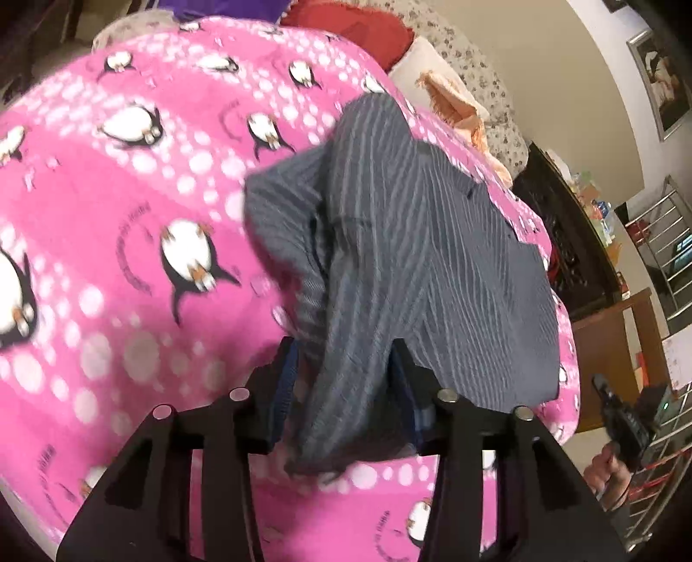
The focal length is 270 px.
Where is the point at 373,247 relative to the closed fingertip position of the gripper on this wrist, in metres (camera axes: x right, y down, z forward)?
(0.017, -0.053, 0.010)

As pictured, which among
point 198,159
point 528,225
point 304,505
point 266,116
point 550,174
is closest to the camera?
point 304,505

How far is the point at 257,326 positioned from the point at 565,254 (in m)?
1.232

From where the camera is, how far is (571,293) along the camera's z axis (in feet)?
2.539

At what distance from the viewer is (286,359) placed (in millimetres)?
100

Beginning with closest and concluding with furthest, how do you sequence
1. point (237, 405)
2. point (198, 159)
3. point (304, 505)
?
1. point (237, 405)
2. point (304, 505)
3. point (198, 159)

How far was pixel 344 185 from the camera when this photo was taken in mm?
156

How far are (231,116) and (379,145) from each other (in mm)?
128

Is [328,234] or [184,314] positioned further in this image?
[328,234]

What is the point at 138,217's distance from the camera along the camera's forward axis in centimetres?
11.4

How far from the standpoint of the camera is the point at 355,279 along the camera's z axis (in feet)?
0.436

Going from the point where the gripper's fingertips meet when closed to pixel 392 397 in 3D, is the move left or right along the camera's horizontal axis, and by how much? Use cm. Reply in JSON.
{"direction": "right", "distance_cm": 2.2}

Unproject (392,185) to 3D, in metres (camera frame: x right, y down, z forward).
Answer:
(0.034, -0.066, 0.171)

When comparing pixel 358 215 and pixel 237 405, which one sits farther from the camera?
pixel 358 215

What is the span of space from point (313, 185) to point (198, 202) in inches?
3.08

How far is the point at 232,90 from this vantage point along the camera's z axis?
187 millimetres

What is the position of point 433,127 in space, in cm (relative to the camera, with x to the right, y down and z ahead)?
(16.9, -29.1, 41.9)

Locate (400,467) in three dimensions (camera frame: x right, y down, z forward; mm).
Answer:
(39, 124, 145)

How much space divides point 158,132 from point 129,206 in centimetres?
6.8

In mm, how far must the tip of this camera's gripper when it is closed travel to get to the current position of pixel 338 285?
33

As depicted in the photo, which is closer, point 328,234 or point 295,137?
point 328,234

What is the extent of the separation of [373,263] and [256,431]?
97 mm

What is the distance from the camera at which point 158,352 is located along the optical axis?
102 mm

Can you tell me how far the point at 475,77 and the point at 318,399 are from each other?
117.8cm

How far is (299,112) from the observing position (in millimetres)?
236

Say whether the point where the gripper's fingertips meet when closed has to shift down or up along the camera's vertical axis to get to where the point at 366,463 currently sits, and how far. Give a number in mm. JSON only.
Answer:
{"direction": "down", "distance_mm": 75}

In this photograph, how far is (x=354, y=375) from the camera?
0.110 meters
